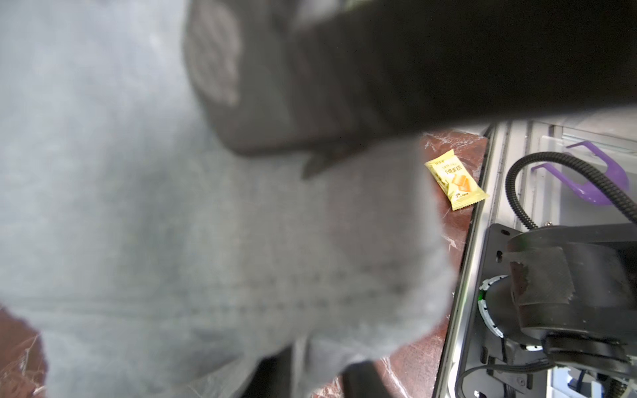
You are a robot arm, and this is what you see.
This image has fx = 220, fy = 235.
What's the overall length of the snack packet? Use centimetres.
Answer: 8cm.
How much is the width of the snack packet? Use centimetres.
Answer: 5cm.
